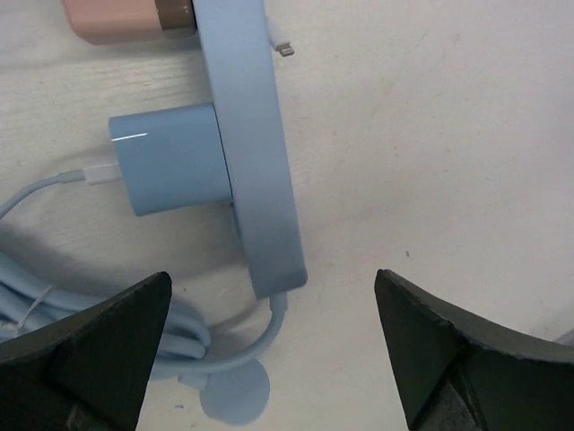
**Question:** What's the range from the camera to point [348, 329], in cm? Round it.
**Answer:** approx. 25cm

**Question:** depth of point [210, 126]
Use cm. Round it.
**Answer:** approx. 14cm

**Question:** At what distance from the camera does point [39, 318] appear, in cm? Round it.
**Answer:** approx. 15cm

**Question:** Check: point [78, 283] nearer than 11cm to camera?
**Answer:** no

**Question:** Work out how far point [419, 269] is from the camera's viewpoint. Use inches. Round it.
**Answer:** approx. 10in

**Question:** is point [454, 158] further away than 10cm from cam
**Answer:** yes

